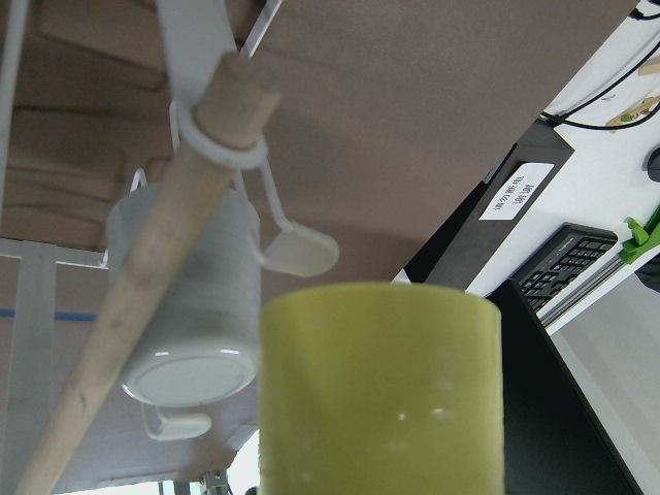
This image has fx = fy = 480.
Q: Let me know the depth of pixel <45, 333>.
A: about 27.6 centimeters
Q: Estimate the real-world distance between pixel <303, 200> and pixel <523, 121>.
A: about 18.3 centimeters
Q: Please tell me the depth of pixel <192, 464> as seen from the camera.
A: about 69.7 centimeters
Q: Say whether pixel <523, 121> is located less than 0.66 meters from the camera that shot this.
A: yes
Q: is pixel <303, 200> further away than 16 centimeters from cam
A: yes
